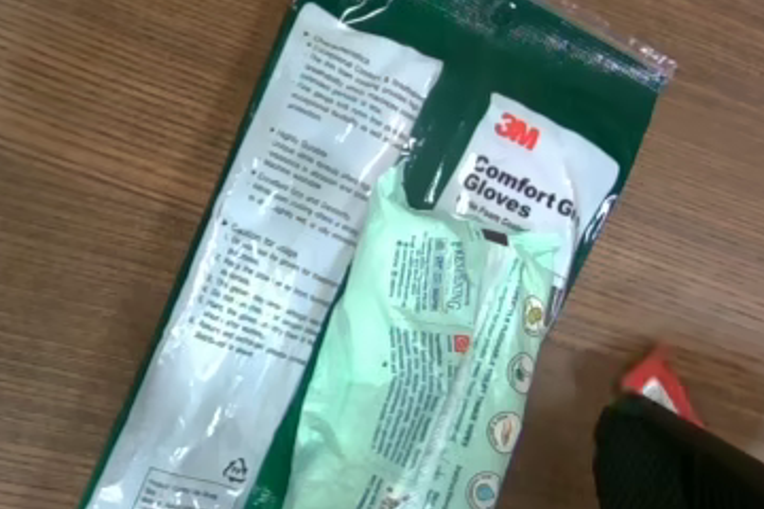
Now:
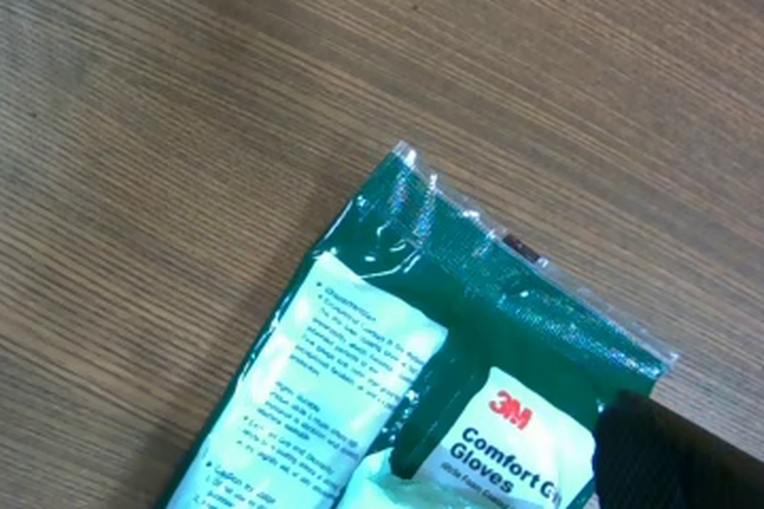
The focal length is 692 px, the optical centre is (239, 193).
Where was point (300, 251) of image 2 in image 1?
[281, 9]
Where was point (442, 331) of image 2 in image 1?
[437, 64]
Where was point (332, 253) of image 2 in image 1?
[313, 2]
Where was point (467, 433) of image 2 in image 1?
[478, 162]
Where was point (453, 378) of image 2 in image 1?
[455, 109]
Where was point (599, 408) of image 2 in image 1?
[605, 125]
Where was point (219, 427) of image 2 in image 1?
[228, 187]
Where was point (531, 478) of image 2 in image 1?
[547, 198]
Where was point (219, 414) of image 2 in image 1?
[226, 178]
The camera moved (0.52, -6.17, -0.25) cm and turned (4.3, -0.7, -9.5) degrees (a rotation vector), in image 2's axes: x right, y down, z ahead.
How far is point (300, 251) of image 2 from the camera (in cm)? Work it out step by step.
Match in image 1: (281, 9)
Lens distortion: small
Without the rotation = (281, 9) rotated by (-4.3, 0.7, 9.5) degrees = (314, 73)
Shift in y = 73 - 251 = -178 px
Pixels from centre = 73 - 193 = -120 px
Depth = (focal length × move down - pixels from centre × move ahead) / shift = (692 × (-6.17) - (-120) × (-0.25)) / (-178) = (-4269.64 - 30) / (-178) = -4299.64 / (-178) = 24.2 cm
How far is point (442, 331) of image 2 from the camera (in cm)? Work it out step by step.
Match in image 1: (437, 64)
Lens distortion: small
Without the rotation = (437, 64) rotated by (-4.3, 0.7, 9.5) degrees = (458, 151)
Shift in y = 151 - 331 = -180 px
Pixels from centre = 151 - 193 = -42 px
Depth = (focal length × move down - pixels from centre × move ahead) / shift = (692 × (-6.17) - (-42) × (-0.25)) / (-180) = (-4269.64 - 10.5) / (-180) = -4280.14 / (-180) = 23.8 cm
